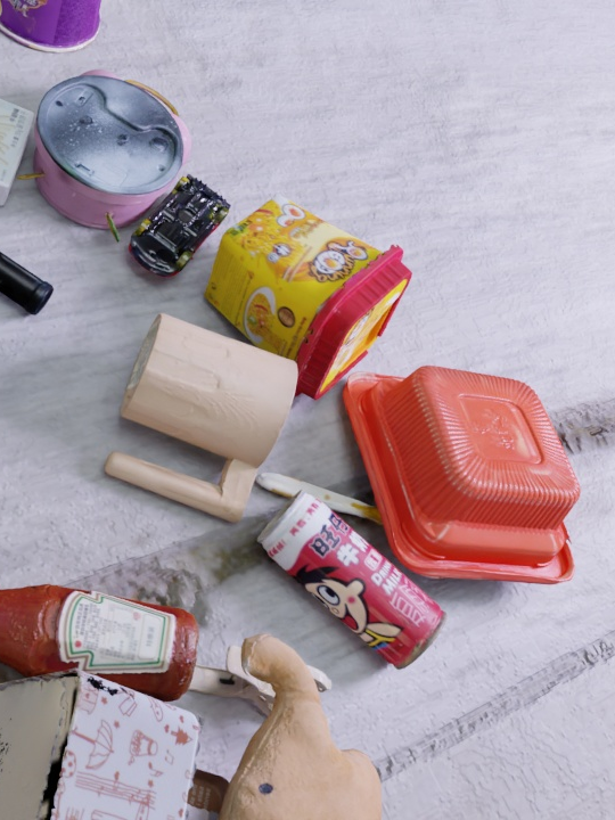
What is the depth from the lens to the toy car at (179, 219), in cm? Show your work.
Opposite edges: (209, 187), (142, 268)
Physical span across the view ≈ 8.4 cm
Span in the image = √((209 - 142)² + (268 - 187)²) = 105 px
Focal length ≈ 1050 px
Depth = focal length · physical span / span in the image = 1050 · 8.4 / 105 = 84.0 cm
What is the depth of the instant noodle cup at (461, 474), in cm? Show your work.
Opposite edges: (367, 475), (576, 475)
Physical span across the view ≈ 15.8 cm
Span in the image = 576 - 367 = 209 px
Depth = focal length · physical span / span in the image = 1050 · 15.8 / 209 = 79.4 cm
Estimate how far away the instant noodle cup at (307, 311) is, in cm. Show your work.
Opposite edges: (238, 222), (367, 354)
Physical span across the view ≈ 14.3 cm
Span in the image = √((367 - 238)² + (354 - 222)²) = 185 px
Depth = focal length · physical span / span in the image = 1050 · 14.3 / 185 = 81.2 cm
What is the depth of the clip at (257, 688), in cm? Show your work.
Opposite edges: (188, 690), (331, 681)
Physical span across the view ≈ 9.3 cm
Span in the image = √((331 - 188)² + (690 - 681)²) = 143 px
Depth = focal length · physical span / span in the image = 1050 · 9.3 / 143 = 68.3 cm
